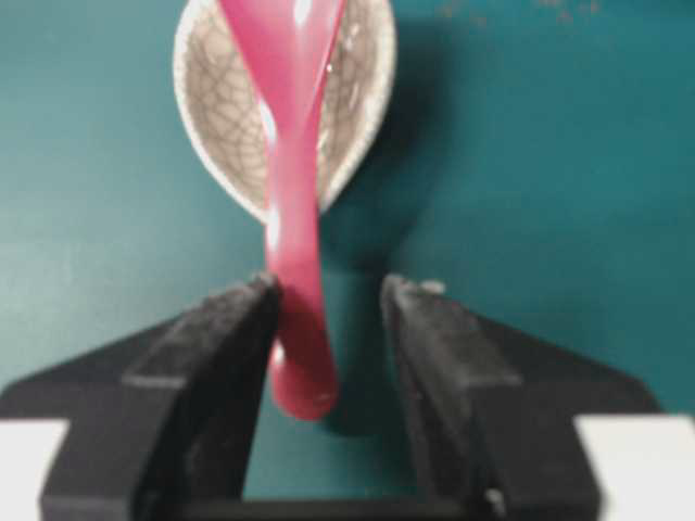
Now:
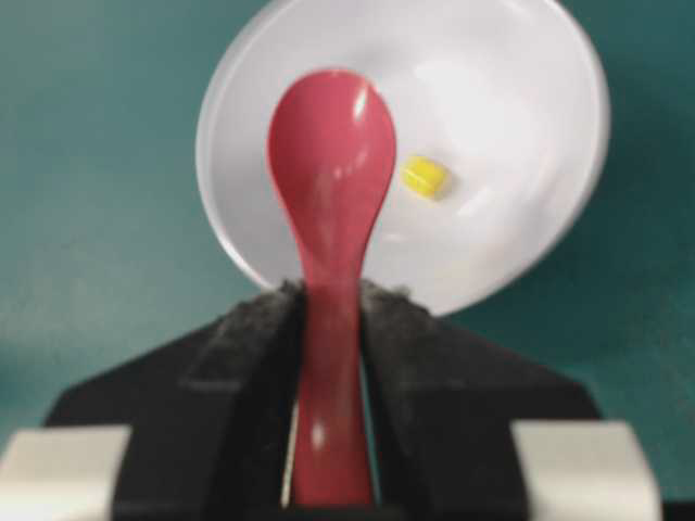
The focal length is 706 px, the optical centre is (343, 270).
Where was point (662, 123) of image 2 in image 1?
out of view
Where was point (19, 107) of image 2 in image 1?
out of view
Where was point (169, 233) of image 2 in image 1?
out of view
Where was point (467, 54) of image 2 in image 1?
out of view
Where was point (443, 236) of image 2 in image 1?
out of view
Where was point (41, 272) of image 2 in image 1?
out of view
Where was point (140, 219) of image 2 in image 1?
out of view
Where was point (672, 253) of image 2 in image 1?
out of view
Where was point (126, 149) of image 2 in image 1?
out of view
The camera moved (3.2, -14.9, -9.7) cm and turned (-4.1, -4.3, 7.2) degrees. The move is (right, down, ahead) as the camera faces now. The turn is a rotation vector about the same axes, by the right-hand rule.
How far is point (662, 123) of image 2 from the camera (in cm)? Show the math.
In image 1: out of view, so can't triangulate
Depth by eye: about 30.7 cm
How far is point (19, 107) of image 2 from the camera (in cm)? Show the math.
In image 1: out of view, so can't triangulate
Depth by eye: about 39.3 cm
